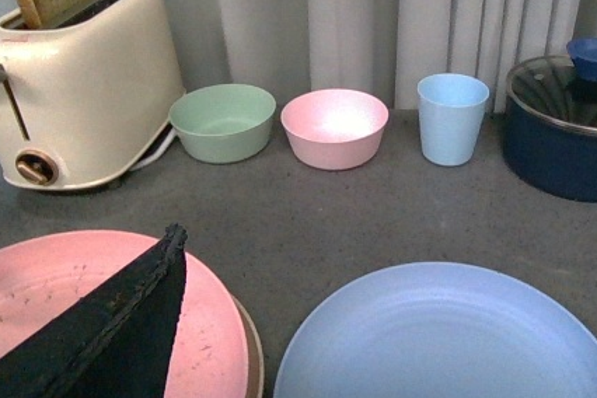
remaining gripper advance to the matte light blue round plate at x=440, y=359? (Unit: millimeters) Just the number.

176

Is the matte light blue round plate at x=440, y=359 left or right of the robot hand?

right

